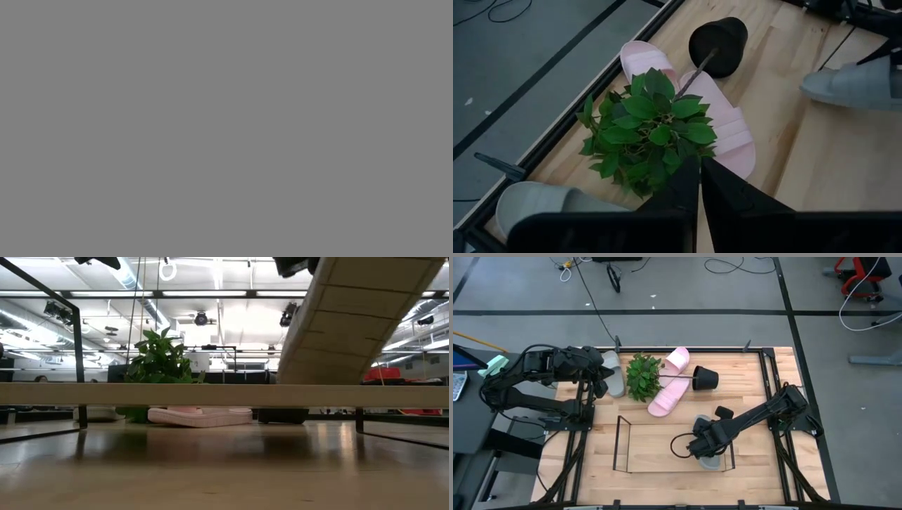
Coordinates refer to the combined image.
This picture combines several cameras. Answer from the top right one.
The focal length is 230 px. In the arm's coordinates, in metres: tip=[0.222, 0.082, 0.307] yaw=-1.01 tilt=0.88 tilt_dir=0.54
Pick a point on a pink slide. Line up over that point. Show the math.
Pink slide: pixel (726, 134)
Where the gripper would land: (681, 234)
Error right in the image ≈ 0.081 m
Error up in the image ≈ 0.161 m
Image right, in the arm's axes = (cos(yaw), sin(yaw)) = (cos(-1.01), sin(-1.01)) = (0.532, -0.847)
Image up, in the arm's axes = (-sin(yaw), cos(yaw)) = (0.847, 0.532)
Move = error right × image right + error up × image up = 0.081 × (0.532, -0.847) + 0.161 × (0.847, 0.532) = (0.179, 0.017) m
Goal = tip + move = (0.222, 0.082) + (0.179, 0.017) = (0.401, 0.099) m
Length of the move = √(0.179² + 0.017²) = 0.180 m
Lined up already (within 0.02 m)? 0.180 ≥ 0.02, so no
